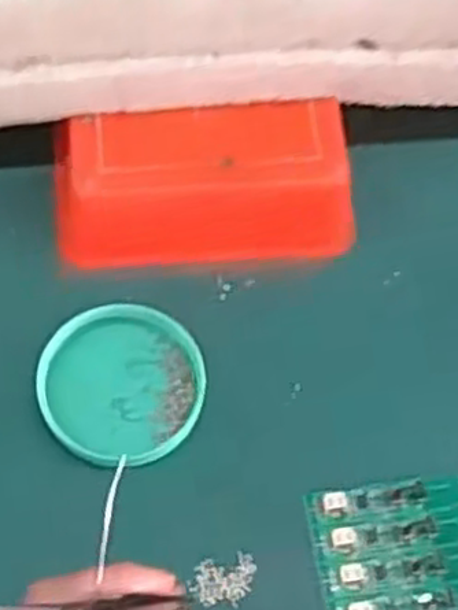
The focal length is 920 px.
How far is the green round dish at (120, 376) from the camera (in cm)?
37.3
